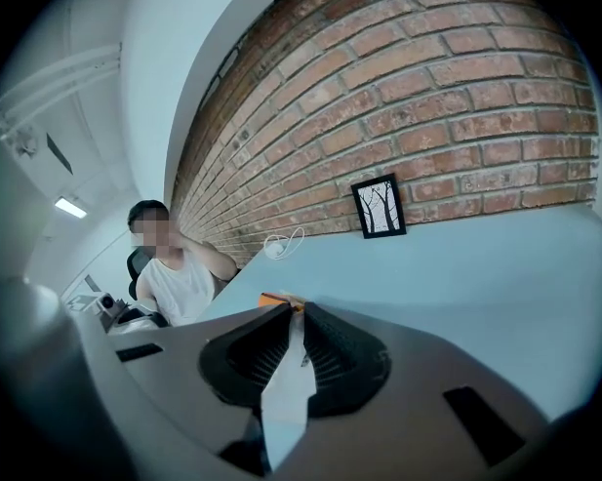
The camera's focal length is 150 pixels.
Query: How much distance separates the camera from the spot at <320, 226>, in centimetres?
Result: Roughly 52.1 centimetres from the viewpoint.
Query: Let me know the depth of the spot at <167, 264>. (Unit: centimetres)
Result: The spot at <167, 264> sits about 57.6 centimetres away.
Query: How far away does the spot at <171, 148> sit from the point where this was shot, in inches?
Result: Roughly 19.6 inches from the viewpoint.
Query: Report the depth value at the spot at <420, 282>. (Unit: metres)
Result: That's 0.230 metres.
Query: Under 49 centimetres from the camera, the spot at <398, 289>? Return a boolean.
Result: true
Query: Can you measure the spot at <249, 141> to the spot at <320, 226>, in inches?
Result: Looks like 15.4 inches.
